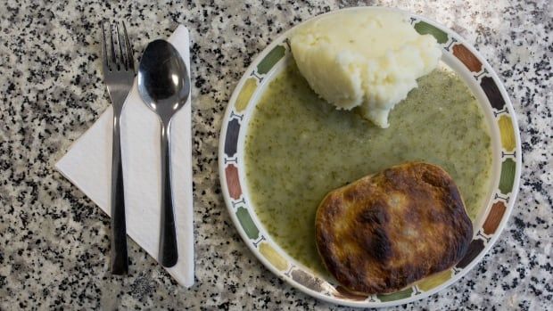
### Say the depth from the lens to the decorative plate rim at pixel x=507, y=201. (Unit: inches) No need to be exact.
23 inches.

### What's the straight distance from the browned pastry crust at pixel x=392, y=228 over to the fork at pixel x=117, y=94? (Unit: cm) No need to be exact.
25 centimetres.

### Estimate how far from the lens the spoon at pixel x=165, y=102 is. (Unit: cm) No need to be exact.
60 centimetres.

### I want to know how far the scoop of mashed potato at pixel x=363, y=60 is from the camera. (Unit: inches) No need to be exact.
22 inches.

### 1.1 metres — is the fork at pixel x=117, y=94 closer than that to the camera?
Yes.

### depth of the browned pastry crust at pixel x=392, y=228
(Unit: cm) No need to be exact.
58 centimetres.

